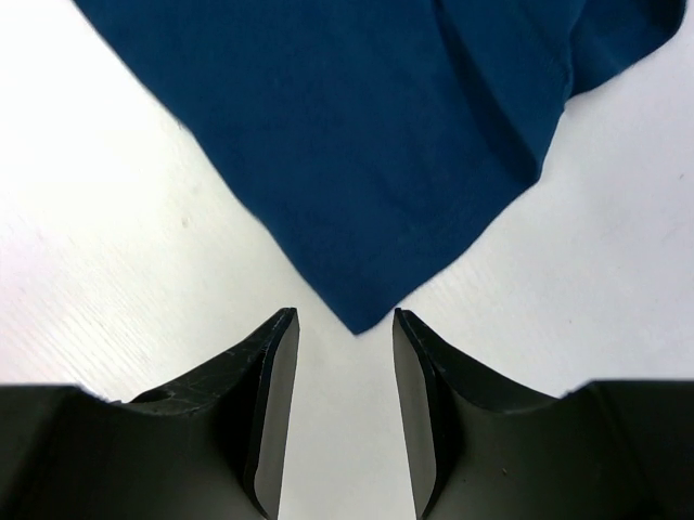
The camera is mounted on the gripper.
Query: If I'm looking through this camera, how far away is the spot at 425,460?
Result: 8.4 cm, roughly.
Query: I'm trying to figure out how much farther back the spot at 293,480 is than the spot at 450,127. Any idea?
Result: Looks like 4.6 cm.
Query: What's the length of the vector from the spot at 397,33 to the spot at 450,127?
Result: About 4.5 cm apart.
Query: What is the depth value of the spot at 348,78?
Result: 18.0 cm from the camera.
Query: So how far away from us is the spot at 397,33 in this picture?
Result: Roughly 17.5 cm.
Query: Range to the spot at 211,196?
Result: I'd estimate 19.5 cm.
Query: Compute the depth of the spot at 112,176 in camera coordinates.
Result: 18.9 cm, roughly.
